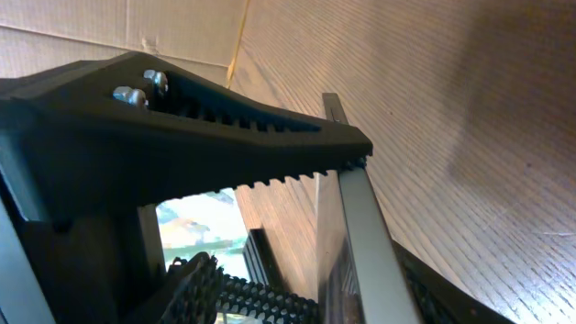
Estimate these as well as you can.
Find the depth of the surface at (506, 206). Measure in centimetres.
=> 16.9cm
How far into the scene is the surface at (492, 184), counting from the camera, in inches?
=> 6.9in
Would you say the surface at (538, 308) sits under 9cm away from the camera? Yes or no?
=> no
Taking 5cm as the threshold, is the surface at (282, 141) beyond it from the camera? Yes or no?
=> yes
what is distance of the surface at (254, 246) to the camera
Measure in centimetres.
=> 46.8cm
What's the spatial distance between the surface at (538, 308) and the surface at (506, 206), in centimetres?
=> 5.3cm
